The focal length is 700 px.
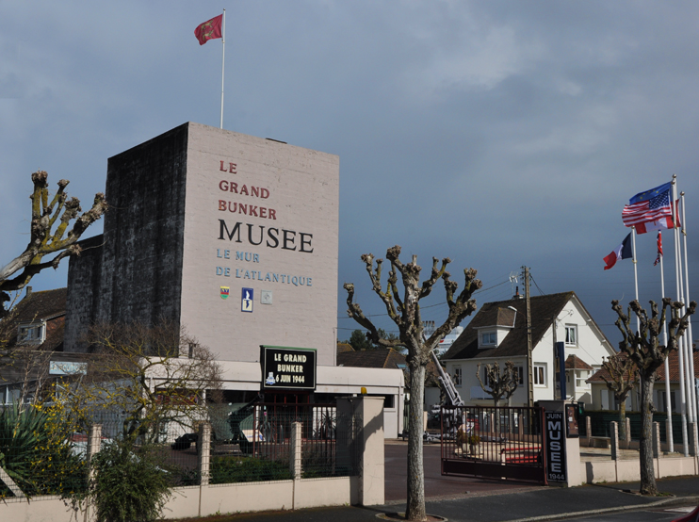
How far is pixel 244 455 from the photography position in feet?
50.2

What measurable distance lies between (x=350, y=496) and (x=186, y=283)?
26640 millimetres

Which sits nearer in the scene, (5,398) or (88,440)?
(88,440)

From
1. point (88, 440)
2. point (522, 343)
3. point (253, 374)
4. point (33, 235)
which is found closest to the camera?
point (33, 235)

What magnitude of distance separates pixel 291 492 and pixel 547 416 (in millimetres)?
8663

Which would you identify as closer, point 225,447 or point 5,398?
point 225,447

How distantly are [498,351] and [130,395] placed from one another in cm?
4418

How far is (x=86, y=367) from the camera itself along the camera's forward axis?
34.2m

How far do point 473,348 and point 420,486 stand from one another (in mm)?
46390

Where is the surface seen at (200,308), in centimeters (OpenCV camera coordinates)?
(-879, 280, 4144)

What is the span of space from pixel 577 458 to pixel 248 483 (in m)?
10.6

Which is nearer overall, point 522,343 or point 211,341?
point 211,341

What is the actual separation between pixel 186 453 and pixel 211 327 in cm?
2762

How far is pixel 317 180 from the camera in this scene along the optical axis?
4731cm

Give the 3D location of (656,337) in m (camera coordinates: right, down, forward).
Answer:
(9.16, 2.29, 21.03)

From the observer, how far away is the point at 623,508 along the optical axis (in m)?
17.5

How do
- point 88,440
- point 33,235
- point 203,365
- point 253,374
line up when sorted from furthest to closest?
point 253,374, point 203,365, point 88,440, point 33,235

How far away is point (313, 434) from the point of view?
16.5 m

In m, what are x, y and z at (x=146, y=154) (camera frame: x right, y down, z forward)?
(-13.23, -6.91, 45.88)

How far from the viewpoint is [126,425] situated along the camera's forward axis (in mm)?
13812

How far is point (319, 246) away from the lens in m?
46.8

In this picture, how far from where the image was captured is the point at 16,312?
22531 millimetres

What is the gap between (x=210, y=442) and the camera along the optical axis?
1462 cm
